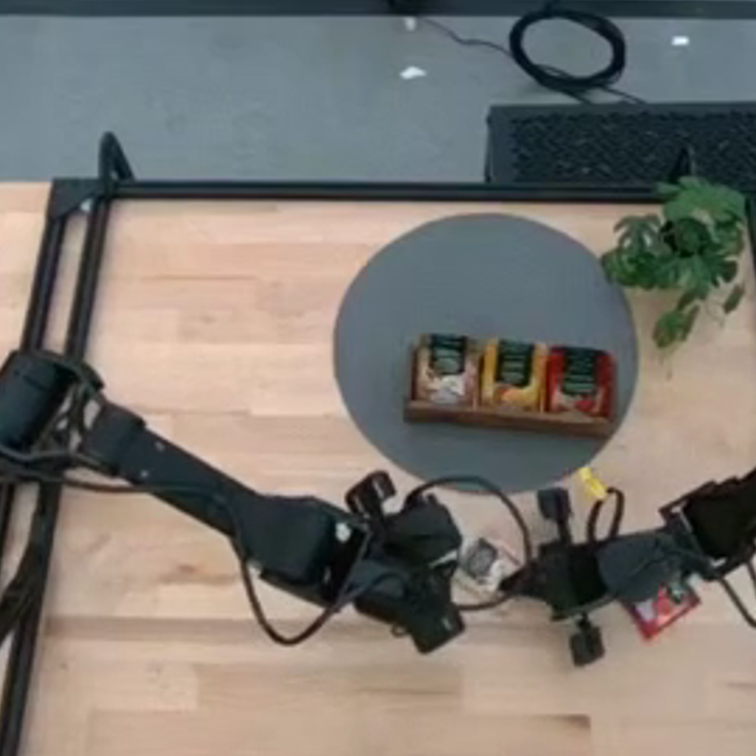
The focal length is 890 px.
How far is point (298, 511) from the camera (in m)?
0.747
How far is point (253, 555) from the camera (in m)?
0.725
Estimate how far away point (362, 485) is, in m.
0.917
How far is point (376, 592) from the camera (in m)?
0.752
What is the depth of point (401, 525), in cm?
85.1
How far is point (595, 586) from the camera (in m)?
0.883
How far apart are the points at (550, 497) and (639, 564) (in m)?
0.144
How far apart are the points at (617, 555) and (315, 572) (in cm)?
28.3
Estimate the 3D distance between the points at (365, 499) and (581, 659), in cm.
26.9
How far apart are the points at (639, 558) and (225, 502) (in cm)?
37.9
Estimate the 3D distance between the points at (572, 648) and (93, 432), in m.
0.526
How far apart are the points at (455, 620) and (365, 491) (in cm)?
15.6
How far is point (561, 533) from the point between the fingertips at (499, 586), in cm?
9.5
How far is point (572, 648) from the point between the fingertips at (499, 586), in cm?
11.0
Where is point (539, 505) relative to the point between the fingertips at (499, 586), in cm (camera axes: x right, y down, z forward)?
3.8, -9.7, -3.8
